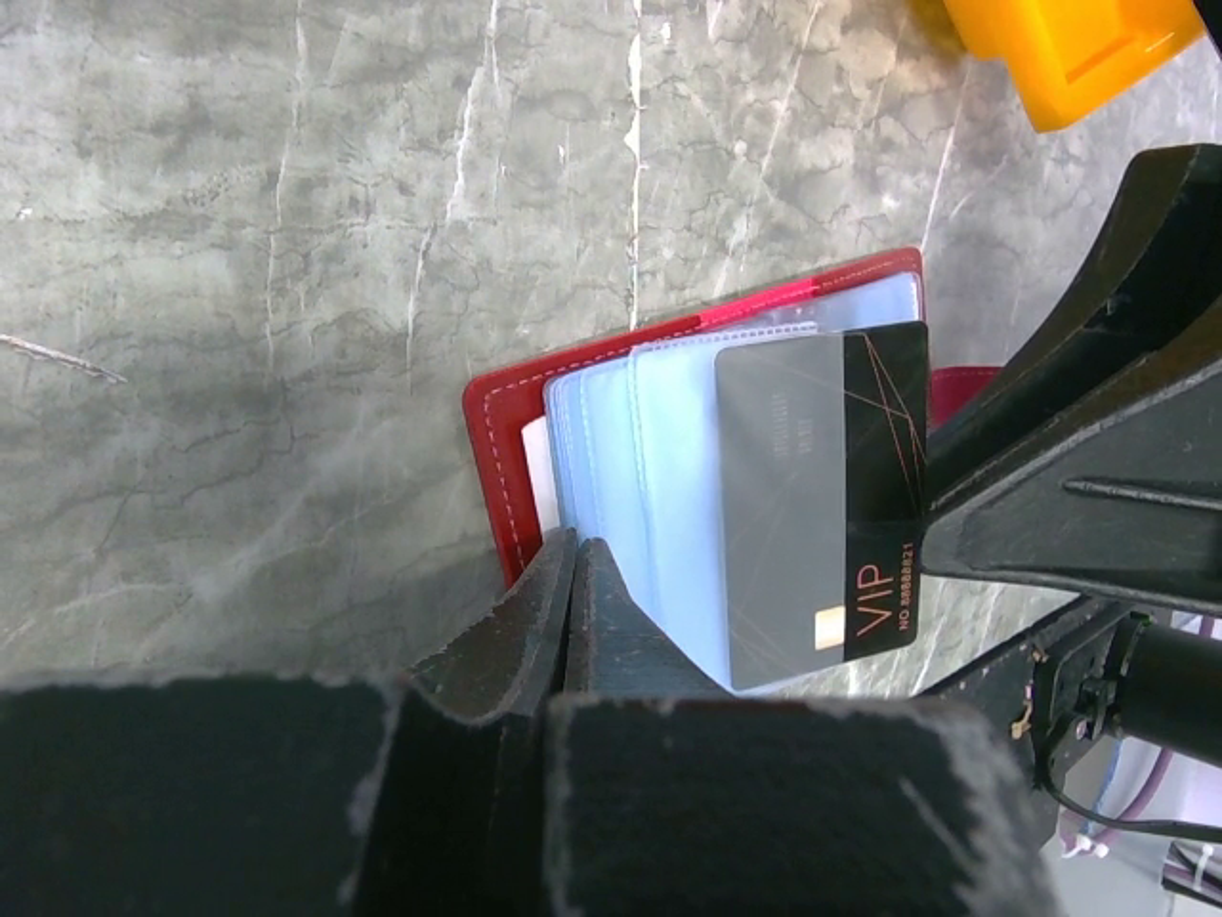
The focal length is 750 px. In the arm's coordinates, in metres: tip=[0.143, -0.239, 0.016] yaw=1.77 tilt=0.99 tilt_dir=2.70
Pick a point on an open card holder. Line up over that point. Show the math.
Open card holder: pixel (501, 446)
Where the gripper would land: (554, 544)
Error right in the image: about -0.014 m
Error up in the image: about 0.021 m
Image right, in the arm's axes = (cos(yaw), sin(yaw)) = (cos(1.77), sin(1.77)) = (-0.198, 0.980)
Image up, in the arm's axes = (-sin(yaw), cos(yaw)) = (-0.980, -0.198)
Move = error right * image right + error up * image up = -0.014 * (-0.198, 0.980) + 0.021 * (-0.980, -0.198) = (-0.018, -0.018) m
Target = tip + move = (0.143, -0.239) + (-0.018, -0.018) = (0.125, -0.257) m
Length of the move = sqrt((-0.018)^2 + (-0.018)^2) = 0.025 m
Lined up before moving (within 0.02 m)? 0.025 >= 0.02, so no
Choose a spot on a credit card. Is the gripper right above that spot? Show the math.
Credit card: pixel (821, 497)
Where the gripper would land: (554, 544)
Error right in the image: about 0.047 m
Error up in the image: about 0.009 m
Image right, in the arm's axes = (cos(yaw), sin(yaw)) = (cos(1.77), sin(1.77)) = (-0.198, 0.980)
Image up, in the arm's axes = (-sin(yaw), cos(yaw)) = (-0.980, -0.198)
Move = error right * image right + error up * image up = 0.047 * (-0.198, 0.980) + 0.009 * (-0.980, -0.198) = (-0.018, 0.044) m
Target = tip + move = (0.143, -0.239) + (-0.018, 0.044) = (0.125, -0.195) m
Length of the move = sqrt((-0.018)^2 + 0.044^2) = 0.048 m
Lined up (within 0.02 m)? 0.048 >= 0.02, so no
